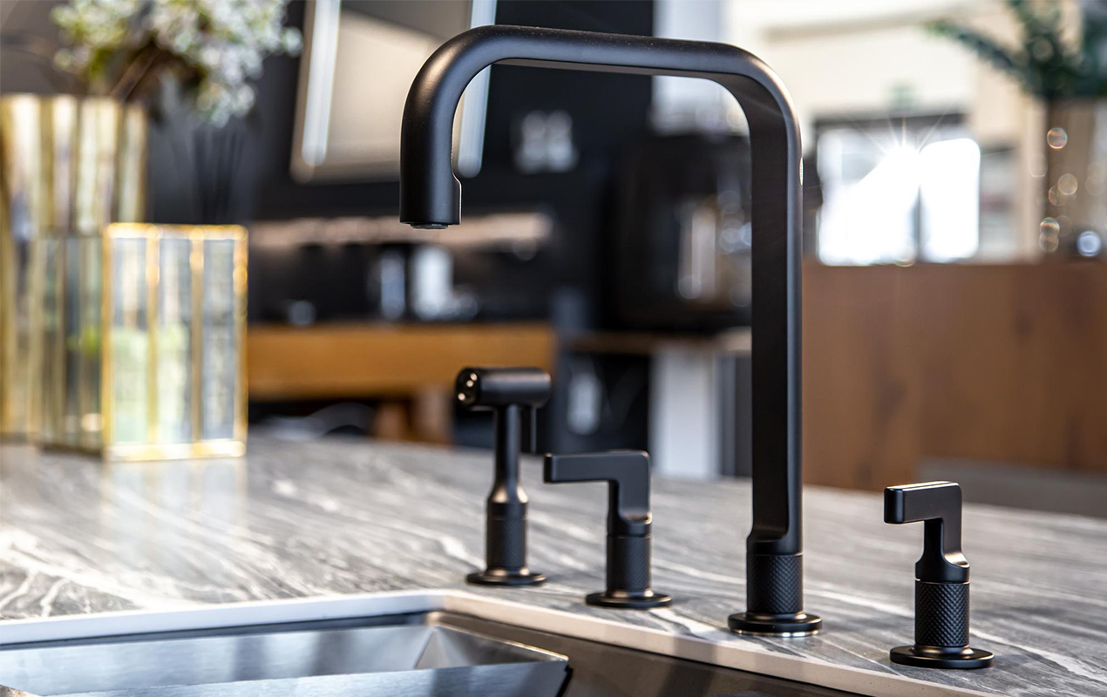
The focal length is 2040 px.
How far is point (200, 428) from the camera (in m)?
2.152
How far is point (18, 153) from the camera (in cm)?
233.3
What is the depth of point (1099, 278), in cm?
305.0
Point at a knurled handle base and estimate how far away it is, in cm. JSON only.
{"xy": [941, 630], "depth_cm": 107.7}
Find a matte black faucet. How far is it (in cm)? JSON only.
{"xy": [767, 251], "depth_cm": 112.8}
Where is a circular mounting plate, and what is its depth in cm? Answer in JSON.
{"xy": [942, 657], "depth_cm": 107.6}
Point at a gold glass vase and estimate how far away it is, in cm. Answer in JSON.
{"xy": [144, 341], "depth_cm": 210.7}
